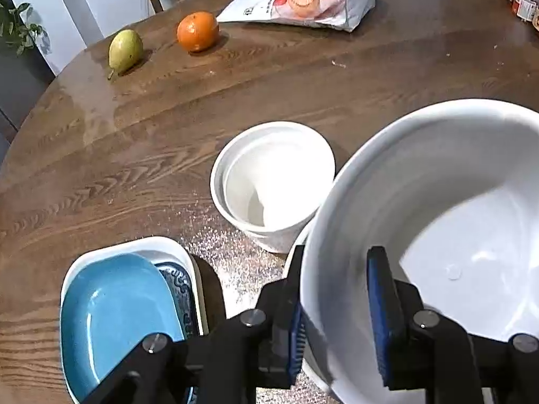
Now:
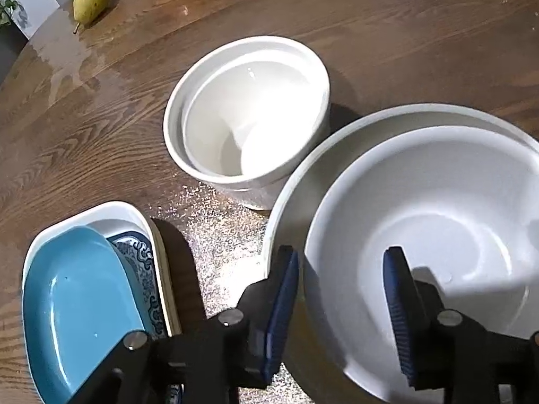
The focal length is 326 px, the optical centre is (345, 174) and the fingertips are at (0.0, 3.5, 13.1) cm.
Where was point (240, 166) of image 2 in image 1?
[263, 219]
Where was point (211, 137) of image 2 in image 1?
[243, 194]
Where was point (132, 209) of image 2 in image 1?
[174, 244]
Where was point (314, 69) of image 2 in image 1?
[323, 151]
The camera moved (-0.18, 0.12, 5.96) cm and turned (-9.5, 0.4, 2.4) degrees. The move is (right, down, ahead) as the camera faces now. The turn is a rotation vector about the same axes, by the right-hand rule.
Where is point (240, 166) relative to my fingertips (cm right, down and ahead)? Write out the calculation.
In image 1: (263, 219)
Lens distortion: small
Without the rotation = (263, 219) rotated by (9.5, -0.4, -2.4) degrees = (262, 168)
Shift in x = 262 - 240 = 22 px
Pixels from centre = 262 - 345 = -83 px
Depth = (focal length * move right - pixels from centre * move ahead) / shift = (326 * (-0.18) - (-83) * 5.96) / 22 = (-58.68 - (-494.68)) / 22 = 436 / 22 = 19.8 cm
Right of the camera ~ -6.6 cm
Down from the camera ~ -0.5 cm
Offset = (right, down, depth) - fingertips = (-6.6, -0.5, 19.8) - (0.0, 3.5, 13.1) = (-6.6, -4.0, 6.7) cm
Would the fingertips close on that exact spot? no
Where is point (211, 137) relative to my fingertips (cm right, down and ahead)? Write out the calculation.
In image 1: (243, 194)
Lens distortion: too large to triangulate
Estimated depth ~ 17.8 cm
Right of the camera ~ -7.8 cm
Down from the camera ~ -2.1 cm
Offset = (right, down, depth) - fingertips = (-7.8, -2.1, 17.8) - (0.0, 3.5, 13.1) = (-7.8, -5.6, 4.7) cm
Would the fingertips close on that exact spot? no
